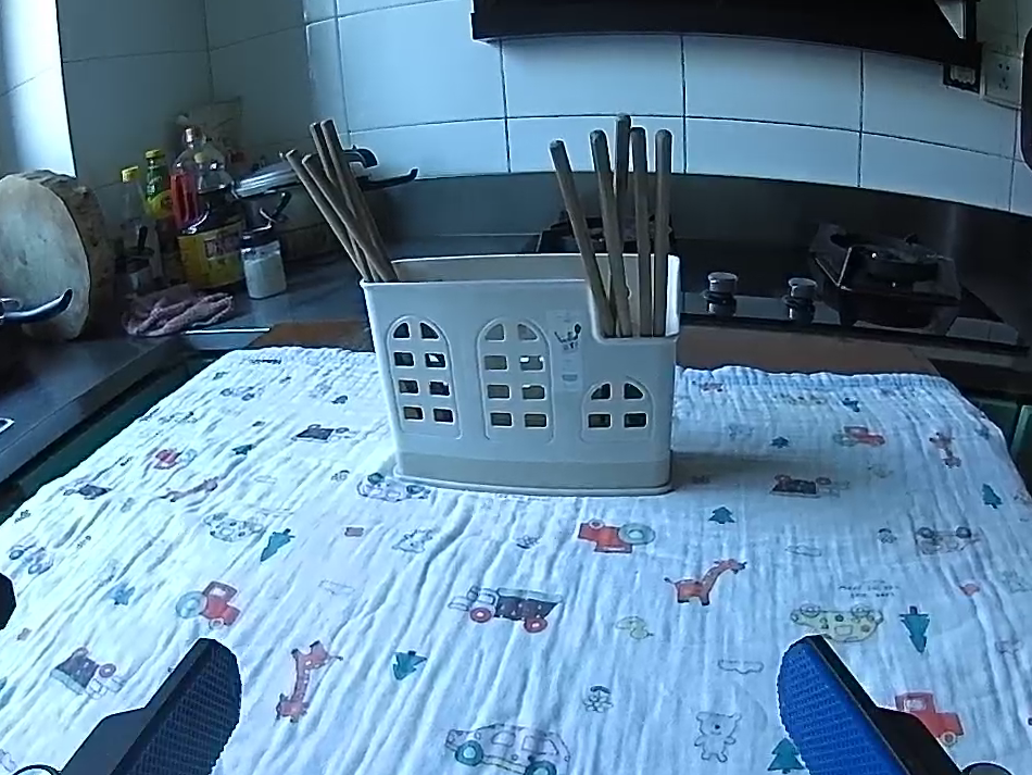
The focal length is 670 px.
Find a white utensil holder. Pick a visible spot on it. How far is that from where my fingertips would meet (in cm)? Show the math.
Where the fingertips would meet: at (509, 642), depth ≈ 12.9 cm
White utensil holder: at (508, 391), depth ≈ 41.1 cm
Ahead = object depth - fingertip depth = 41.1 - 12.9 = 28.2 cm
Right of the fingertips ≈ 0.2 cm
Down from the fingertips ≈ -7.7 cm
Straight-line distance = sqrt(ahead^2 + right^2 + down^2) = sqrt(28.2^2 + 0.2^2 + (-7.7)^2) = 29.2 cm
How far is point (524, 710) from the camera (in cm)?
28.6
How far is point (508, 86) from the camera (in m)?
1.10
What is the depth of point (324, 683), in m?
0.31
